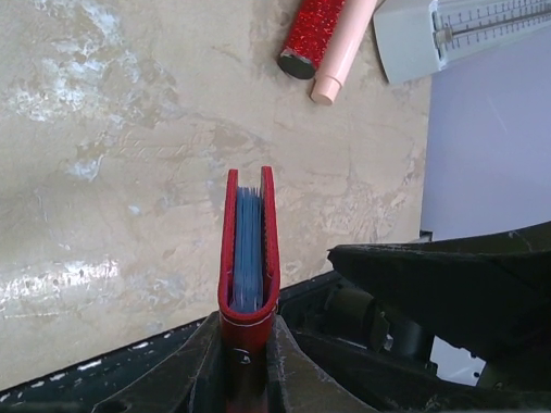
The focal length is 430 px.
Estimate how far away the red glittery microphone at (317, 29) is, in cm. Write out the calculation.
True size ≈ 3.8 cm
Endpoints: (295, 20), (332, 35)
Size in pixels = √((332 − 295)² + (35 − 20)²) = 40 px
Distance from the camera = focal length × true size ÷ size in pixels = 430 × 3.8 ÷ 40 = 40.9 cm
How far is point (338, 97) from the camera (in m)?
0.489
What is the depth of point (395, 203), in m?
0.633
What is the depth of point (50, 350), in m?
0.295
